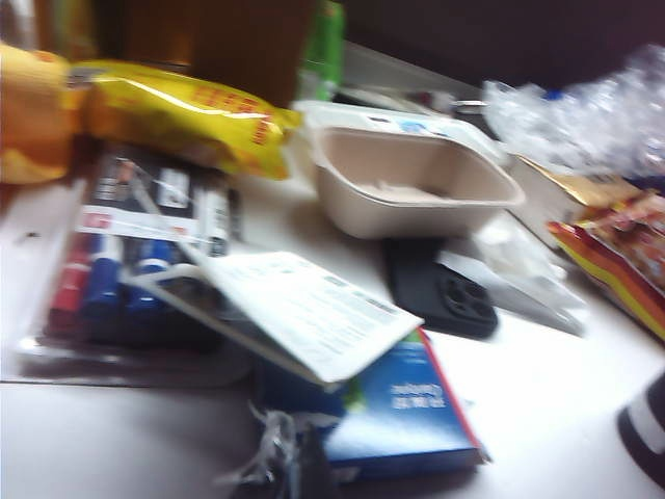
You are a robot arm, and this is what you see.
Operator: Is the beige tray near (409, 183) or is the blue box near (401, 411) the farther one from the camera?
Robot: beige tray
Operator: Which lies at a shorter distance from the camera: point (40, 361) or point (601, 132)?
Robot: point (40, 361)
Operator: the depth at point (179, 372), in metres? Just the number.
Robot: 0.238
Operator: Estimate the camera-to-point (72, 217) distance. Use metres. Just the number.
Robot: 0.297
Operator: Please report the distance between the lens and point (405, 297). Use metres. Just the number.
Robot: 0.329
